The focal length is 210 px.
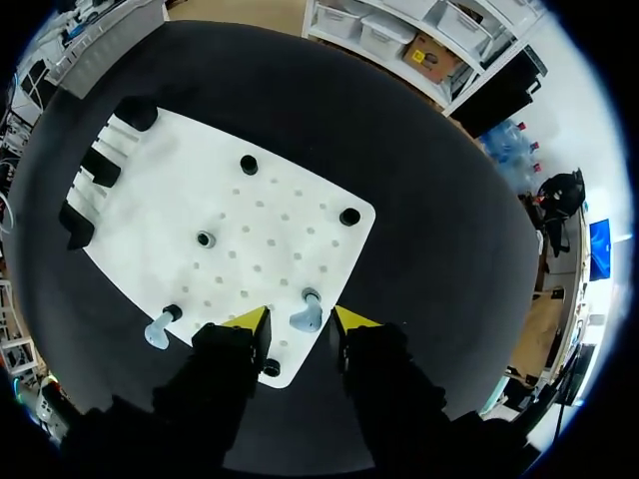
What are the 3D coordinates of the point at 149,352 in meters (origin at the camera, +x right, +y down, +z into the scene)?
(-0.135, 0.103, 0.120)

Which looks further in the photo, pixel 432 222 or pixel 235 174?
pixel 432 222

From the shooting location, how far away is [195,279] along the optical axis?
0.131 meters

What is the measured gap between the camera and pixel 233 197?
142 millimetres

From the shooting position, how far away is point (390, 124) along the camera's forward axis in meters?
0.173

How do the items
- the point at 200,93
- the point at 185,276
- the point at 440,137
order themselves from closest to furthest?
1. the point at 185,276
2. the point at 200,93
3. the point at 440,137

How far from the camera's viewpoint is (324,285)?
143 millimetres

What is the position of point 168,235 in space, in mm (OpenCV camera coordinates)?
(-103, 1, 132)

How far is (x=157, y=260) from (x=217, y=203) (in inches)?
2.56

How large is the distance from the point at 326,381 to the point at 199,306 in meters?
0.114

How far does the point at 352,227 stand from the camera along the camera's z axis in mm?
151

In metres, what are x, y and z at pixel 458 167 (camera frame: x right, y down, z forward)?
(0.165, -0.072, 0.179)

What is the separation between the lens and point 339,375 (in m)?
0.139

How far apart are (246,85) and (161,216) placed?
0.469 feet

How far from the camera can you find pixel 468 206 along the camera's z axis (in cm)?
17.5

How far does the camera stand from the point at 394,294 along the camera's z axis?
15.3 centimetres

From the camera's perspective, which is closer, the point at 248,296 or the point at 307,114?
the point at 248,296

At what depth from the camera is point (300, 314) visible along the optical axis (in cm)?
10.8

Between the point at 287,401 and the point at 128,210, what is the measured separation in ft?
0.674

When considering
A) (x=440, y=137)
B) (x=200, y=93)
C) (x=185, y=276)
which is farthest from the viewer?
(x=440, y=137)

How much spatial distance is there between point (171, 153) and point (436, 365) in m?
0.314

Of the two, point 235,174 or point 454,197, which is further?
point 454,197

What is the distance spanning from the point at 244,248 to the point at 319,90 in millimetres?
160
